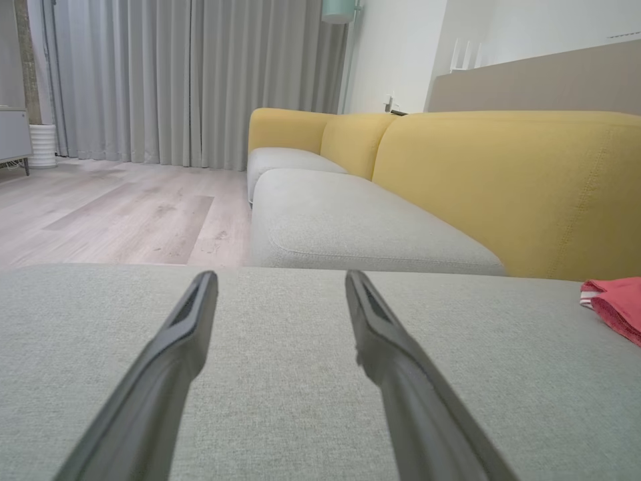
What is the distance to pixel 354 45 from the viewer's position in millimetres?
3149

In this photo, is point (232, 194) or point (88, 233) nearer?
point (88, 233)

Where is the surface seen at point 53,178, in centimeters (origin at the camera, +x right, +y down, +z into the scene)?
(-205.2, -49.1, 226.7)

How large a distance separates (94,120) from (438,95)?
3.22 m

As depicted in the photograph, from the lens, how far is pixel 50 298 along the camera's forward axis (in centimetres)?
31.3

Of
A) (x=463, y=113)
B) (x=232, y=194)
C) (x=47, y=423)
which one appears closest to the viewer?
(x=47, y=423)

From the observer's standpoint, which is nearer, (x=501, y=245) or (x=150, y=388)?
(x=150, y=388)

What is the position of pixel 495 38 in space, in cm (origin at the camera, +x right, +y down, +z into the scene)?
(87.8, -102.2, 176.6)

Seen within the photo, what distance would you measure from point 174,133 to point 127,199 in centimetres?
163.4

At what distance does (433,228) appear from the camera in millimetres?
857

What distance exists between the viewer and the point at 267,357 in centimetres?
27.1

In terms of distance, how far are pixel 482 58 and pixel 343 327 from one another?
1986mm

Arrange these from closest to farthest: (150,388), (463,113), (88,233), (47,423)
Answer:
(150,388) < (47,423) < (463,113) < (88,233)

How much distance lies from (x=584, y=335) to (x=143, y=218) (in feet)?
5.95

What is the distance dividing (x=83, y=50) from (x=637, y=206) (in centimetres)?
404.2

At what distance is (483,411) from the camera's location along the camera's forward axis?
0.837 ft

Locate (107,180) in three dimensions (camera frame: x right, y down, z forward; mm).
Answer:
(-1692, -488, 2409)

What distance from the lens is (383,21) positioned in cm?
250.2

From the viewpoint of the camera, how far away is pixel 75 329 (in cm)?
26.9

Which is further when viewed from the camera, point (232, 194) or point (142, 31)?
point (142, 31)

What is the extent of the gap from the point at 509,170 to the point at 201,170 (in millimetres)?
2977

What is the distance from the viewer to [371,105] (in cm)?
263.5

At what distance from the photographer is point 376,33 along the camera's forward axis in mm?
2640
